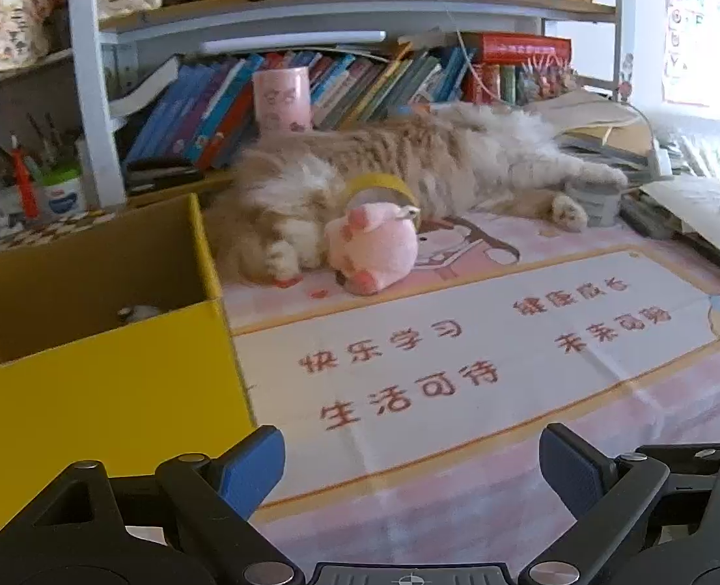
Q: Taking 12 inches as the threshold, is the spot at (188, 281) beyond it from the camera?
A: Yes.
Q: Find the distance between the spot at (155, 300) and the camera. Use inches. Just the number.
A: 16.8
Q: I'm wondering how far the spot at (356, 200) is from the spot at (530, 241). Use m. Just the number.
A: 0.214
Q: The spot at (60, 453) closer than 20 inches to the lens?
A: Yes.
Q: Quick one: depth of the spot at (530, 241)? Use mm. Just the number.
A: 558
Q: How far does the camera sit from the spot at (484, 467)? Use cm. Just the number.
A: 27.4
